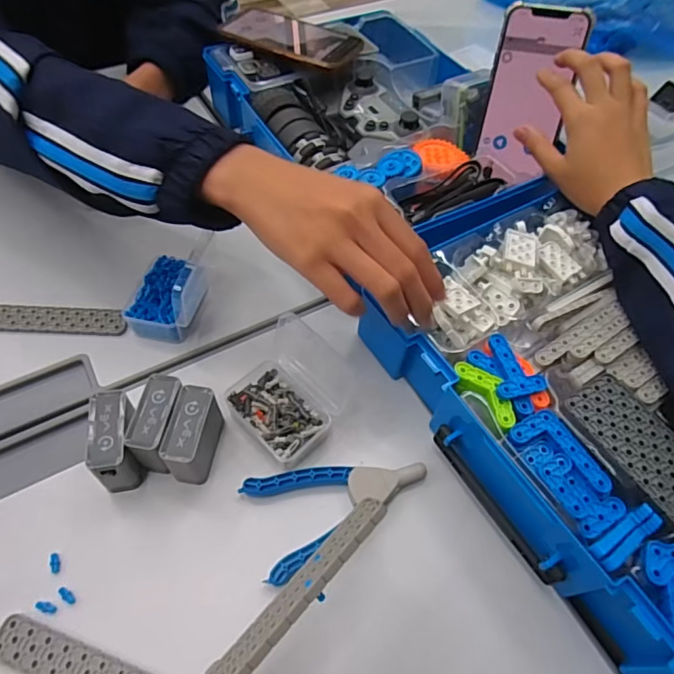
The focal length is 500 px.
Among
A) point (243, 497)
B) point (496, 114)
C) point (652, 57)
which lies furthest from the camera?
point (652, 57)

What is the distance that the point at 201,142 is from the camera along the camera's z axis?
12.94 inches

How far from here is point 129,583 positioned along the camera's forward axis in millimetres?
326

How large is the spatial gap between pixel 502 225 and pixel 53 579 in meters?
0.439

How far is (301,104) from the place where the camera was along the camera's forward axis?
53.2cm

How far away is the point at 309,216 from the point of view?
308mm

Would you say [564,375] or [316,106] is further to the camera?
[316,106]

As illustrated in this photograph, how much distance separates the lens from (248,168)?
321 mm

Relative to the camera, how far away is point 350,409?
401mm

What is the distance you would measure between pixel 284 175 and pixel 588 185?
0.909ft

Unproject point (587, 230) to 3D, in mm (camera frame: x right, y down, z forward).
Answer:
(229, -98, 454)

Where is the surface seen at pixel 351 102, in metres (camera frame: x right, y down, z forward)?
(0.016, -0.266, 0.561)

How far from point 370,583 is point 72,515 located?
0.697 feet

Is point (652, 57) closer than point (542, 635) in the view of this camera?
No

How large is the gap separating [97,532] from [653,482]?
0.371 meters

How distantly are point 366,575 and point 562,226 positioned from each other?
34.1 cm

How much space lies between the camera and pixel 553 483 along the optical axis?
0.313 meters

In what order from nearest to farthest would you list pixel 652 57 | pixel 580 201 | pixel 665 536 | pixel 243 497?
pixel 665 536, pixel 243 497, pixel 580 201, pixel 652 57

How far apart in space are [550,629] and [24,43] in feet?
1.826

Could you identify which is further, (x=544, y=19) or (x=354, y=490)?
(x=544, y=19)

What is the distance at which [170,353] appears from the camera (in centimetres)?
42.2

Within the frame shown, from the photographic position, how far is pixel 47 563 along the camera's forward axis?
12.88 inches

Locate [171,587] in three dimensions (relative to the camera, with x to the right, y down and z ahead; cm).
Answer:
(-11.0, 16.7, 32.9)
